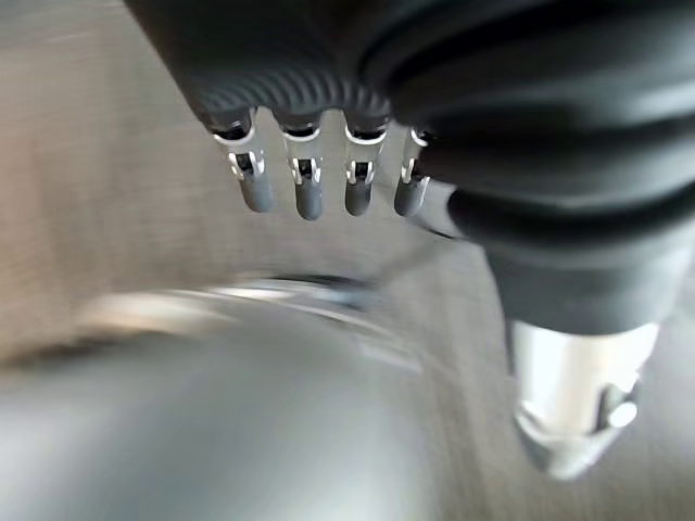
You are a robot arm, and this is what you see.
Of the surface at (419, 341) and the surface at (678, 74), the more distant from the viewpoint is the surface at (419, 341).
In the depth comparison of the surface at (57, 469) and the surface at (33, 111), the closer one is the surface at (57, 469).
Comparing how far the surface at (609, 494) and the surface at (92, 245) are from the camera, the farther is the surface at (609, 494).
The surface at (261, 237) and the surface at (92, 245) sit about 0.27 metres from each other.
The distance between the lens and the surface at (261, 237) is 0.58 metres.
A straight line from the surface at (419, 341) to the surface at (33, 111) would be 0.76 metres long.
